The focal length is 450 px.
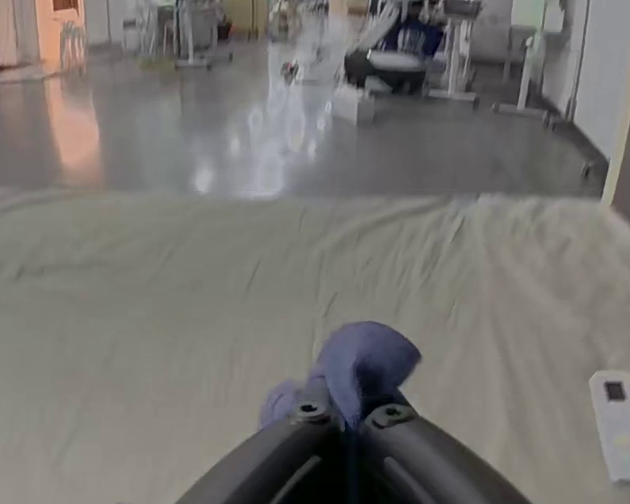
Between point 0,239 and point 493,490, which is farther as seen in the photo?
point 0,239

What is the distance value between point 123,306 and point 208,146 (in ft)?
7.294

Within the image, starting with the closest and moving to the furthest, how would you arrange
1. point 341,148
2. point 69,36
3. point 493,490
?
point 493,490 → point 341,148 → point 69,36

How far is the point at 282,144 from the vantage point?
265.7 cm

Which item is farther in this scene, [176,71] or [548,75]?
[176,71]

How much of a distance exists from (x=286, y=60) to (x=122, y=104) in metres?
2.148

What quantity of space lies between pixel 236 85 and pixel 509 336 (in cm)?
404.8

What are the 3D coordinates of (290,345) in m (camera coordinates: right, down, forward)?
(-0.032, 0.118, 0.560)

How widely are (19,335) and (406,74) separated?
3.623 meters

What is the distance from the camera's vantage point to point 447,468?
7.2cm

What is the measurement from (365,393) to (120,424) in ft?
1.466

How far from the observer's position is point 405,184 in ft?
7.019

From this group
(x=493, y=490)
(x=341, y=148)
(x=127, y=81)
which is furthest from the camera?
(x=127, y=81)

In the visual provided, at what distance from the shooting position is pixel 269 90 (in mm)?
3908

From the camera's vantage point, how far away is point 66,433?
1.411 feet

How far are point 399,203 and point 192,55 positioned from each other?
511.1cm

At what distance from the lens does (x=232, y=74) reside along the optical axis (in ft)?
14.948

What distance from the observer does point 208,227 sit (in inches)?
32.02

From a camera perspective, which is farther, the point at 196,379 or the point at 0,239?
the point at 0,239

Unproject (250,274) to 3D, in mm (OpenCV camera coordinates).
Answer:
(-99, 36, 691)

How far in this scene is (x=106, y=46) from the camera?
6030 mm

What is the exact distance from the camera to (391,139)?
271.6 centimetres

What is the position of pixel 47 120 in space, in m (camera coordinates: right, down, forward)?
(-2.331, -1.046, 3.353)
